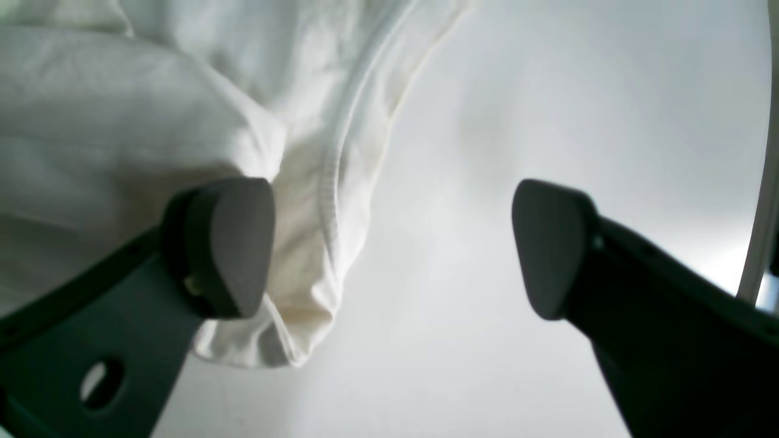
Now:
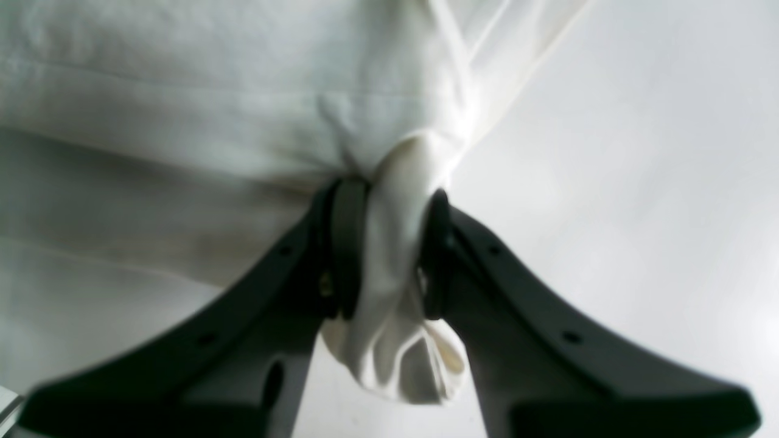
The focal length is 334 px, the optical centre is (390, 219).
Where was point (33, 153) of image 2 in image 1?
out of view
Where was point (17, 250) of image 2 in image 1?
out of view
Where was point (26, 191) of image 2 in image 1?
out of view
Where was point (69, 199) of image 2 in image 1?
out of view
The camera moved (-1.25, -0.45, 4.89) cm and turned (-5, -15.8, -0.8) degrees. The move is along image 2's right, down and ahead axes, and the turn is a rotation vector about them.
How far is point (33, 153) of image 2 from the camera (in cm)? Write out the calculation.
Same point in image 1: out of view, so can't triangulate
Depth ~ 11.5 cm
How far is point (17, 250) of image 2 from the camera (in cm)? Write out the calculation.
Same point in image 1: out of view, so can't triangulate
Depth ~ 12.1 cm
